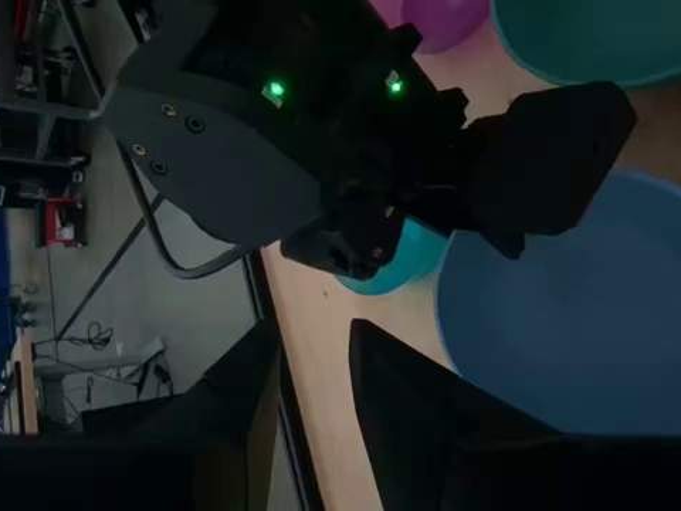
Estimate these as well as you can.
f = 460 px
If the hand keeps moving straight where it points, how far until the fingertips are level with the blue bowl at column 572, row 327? 15.6 cm or so.
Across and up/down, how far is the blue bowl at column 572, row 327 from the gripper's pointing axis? The gripper should go 17.1 cm to the right and 8.0 cm down.
